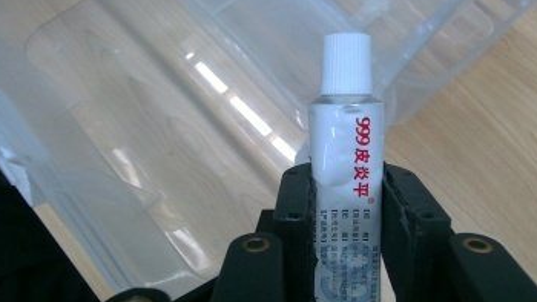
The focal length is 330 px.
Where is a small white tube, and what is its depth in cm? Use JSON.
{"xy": [345, 112], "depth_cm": 9.1}
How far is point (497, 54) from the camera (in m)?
0.316
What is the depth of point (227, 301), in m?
0.056
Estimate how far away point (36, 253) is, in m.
0.278
